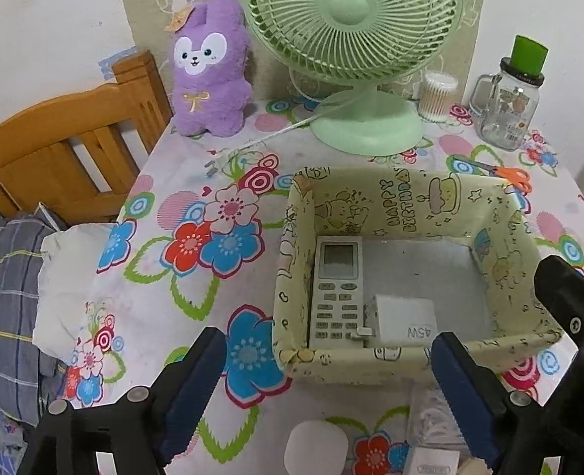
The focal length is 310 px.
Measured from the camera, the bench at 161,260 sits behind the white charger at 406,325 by 112 mm.
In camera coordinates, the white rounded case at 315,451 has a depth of 192 mm.
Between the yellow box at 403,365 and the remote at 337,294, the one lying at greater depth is the remote.
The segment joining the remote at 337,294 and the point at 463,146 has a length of 324 mm.
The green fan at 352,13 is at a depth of 218 mm.
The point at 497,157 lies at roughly 385 mm from the camera.
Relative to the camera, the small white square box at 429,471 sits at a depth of 161 mm.
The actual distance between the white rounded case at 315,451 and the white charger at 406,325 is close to 121 mm.
